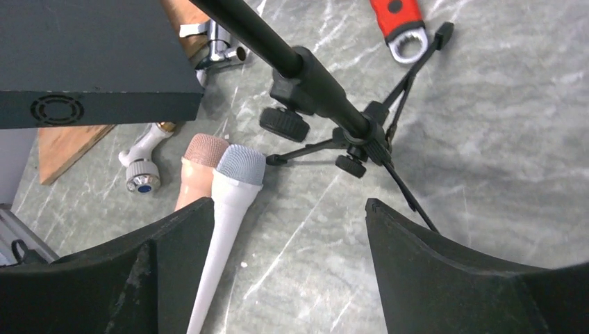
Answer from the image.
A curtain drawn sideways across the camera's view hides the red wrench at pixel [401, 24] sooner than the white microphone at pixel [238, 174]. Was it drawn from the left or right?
right
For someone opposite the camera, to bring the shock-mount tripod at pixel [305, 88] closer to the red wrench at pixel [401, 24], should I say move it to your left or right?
left
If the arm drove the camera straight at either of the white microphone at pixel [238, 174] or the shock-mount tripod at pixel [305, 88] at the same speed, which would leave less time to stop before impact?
the shock-mount tripod
